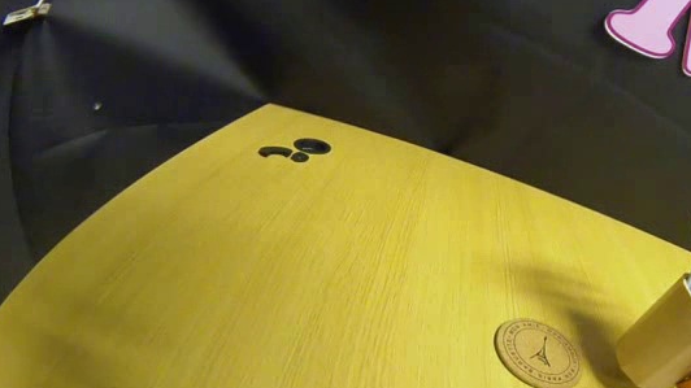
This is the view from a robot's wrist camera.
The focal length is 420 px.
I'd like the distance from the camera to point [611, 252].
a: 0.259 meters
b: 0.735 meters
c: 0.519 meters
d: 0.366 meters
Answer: c
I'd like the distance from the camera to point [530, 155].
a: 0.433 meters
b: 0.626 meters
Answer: b
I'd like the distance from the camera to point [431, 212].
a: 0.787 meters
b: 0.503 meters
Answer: b
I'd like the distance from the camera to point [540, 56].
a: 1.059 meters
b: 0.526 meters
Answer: b
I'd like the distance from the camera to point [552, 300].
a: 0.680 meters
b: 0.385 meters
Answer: b
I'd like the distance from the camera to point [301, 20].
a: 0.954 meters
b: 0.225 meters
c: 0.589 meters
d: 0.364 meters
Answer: c
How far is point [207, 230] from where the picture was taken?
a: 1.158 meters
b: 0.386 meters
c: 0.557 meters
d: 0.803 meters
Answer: b
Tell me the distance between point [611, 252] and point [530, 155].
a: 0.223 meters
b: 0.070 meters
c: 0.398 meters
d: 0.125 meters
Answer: a
